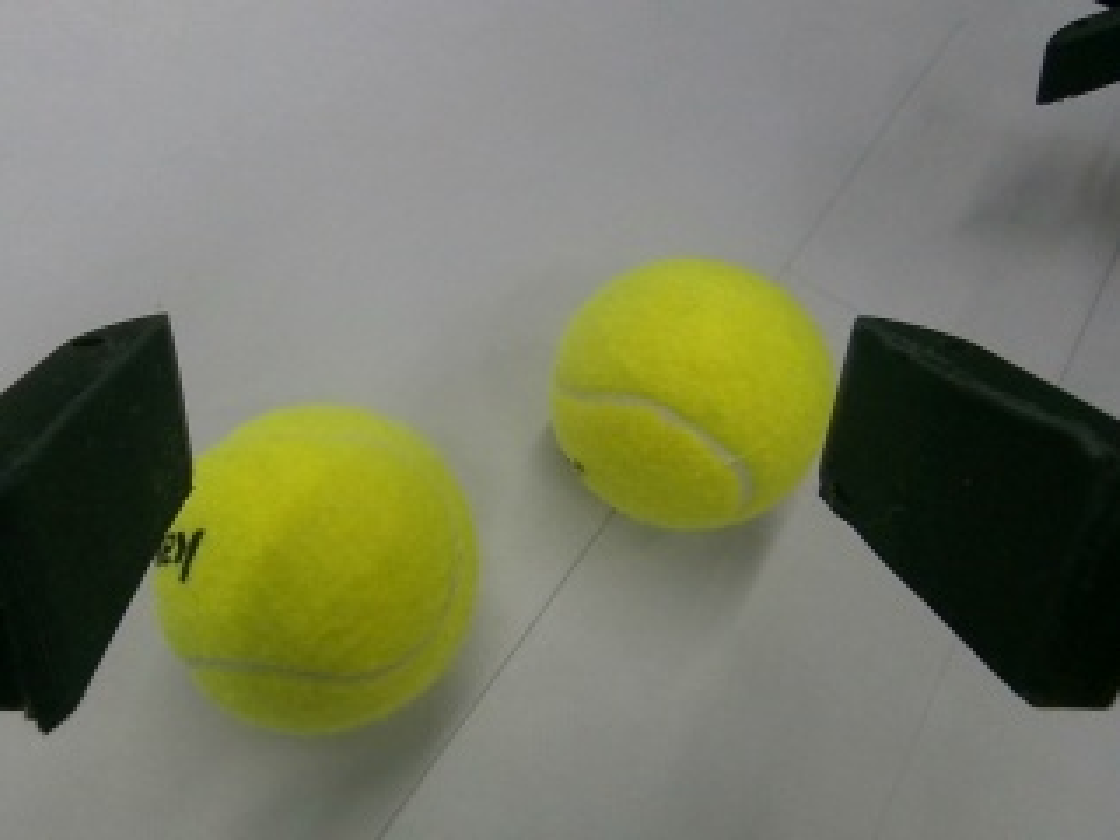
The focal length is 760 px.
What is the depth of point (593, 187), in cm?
26.6
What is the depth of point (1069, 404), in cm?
7.2
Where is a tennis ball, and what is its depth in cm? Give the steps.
Location: (691, 383)
Edge pixels: (659, 523), (723, 264)
Size in pixels = sqrt((723 - 659)^2 + (523 - 264)^2) = 267 px
Physical size: about 6.1 cm
Distance from the camera = focal length * physical size / size in pixels = 760 * 6.1 / 267 = 17.4 cm
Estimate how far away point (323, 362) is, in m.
0.22
